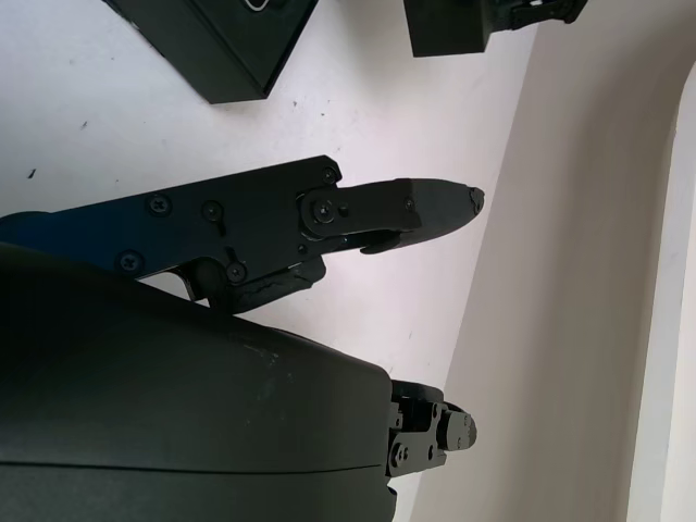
Input: distance camera the spot at pixel x=613, y=220
Give it in inches.
Output: 18.7
Input: what is distance of the spot at pixel x=552, y=398 to the camera
Give it in inches.
Output: 17.5
Input: Measure the spot at pixel x=552, y=398 to the spot at pixel x=613, y=220, straight line. Give it in inches.
Output: 8.2
Input: Check whether the distance from the camera to the spot at pixel x=215, y=482 is below 6 in.
Output: Yes.
Input: Please tell me the depth of the spot at pixel x=355, y=214 as seen from the camera. Give it in inches.
Output: 3.6
